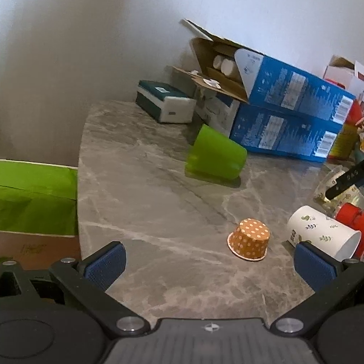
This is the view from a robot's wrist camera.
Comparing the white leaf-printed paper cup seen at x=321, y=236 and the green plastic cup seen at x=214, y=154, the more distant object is the green plastic cup.
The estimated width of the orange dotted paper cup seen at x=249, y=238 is 4.6 cm.
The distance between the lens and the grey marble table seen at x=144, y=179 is 37.5 cm.
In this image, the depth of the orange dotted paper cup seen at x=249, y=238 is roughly 28.5 cm.
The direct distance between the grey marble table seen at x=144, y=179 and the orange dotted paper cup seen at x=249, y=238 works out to 17.4 cm.
